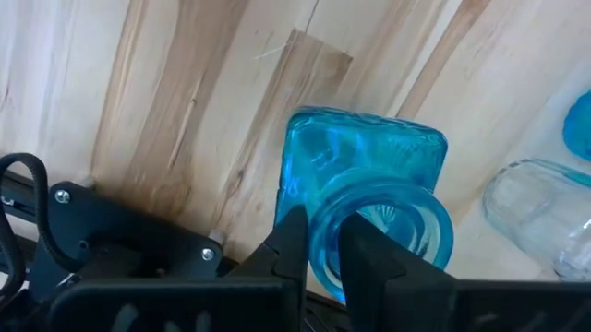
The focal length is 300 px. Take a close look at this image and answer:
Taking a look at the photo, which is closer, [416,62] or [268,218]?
[416,62]

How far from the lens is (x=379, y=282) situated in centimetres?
6.3

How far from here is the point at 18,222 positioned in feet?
0.748

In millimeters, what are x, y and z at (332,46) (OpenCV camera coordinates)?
(23, -79, 193)

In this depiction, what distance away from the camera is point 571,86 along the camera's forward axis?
0.654ft

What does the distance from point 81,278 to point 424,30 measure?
0.856 ft

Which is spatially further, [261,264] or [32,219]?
[32,219]

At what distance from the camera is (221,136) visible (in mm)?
214

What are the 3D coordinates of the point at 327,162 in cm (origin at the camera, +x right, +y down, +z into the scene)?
(1.1, -0.2, 11.3)

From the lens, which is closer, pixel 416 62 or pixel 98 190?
pixel 416 62

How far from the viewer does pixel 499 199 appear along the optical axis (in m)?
0.212

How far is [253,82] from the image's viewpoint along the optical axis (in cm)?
20.1

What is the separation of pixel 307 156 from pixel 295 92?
10.1 centimetres

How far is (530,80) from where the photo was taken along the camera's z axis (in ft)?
0.651

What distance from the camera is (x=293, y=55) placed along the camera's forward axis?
0.195 meters

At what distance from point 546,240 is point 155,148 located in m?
0.255

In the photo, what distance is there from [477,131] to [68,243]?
297mm
